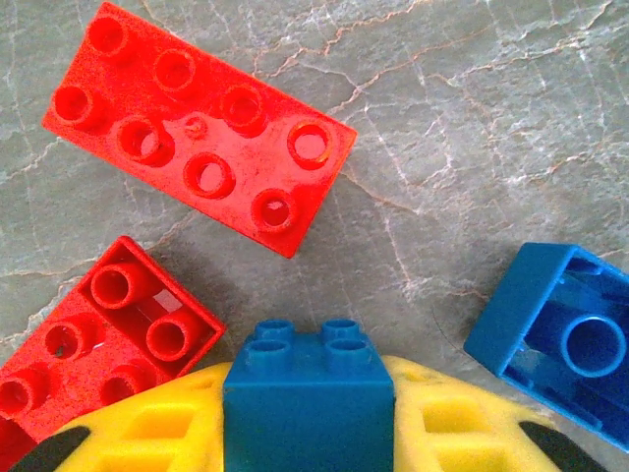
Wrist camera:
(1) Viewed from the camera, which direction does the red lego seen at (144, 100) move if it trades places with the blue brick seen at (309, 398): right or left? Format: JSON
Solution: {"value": "right"}
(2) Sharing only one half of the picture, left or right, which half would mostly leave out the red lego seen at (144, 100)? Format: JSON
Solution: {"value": "right"}
